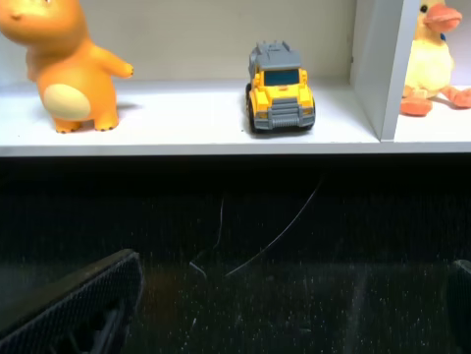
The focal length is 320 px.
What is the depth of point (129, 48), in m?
0.43
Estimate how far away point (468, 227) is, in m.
0.33
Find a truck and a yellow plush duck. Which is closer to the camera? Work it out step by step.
Truck: at (280, 97), depth ~ 28.6 cm
Yellow plush duck: at (431, 65), depth ~ 32.9 cm
Comparison: 28.6 < 32.9
Answer: truck
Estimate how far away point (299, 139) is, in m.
0.30
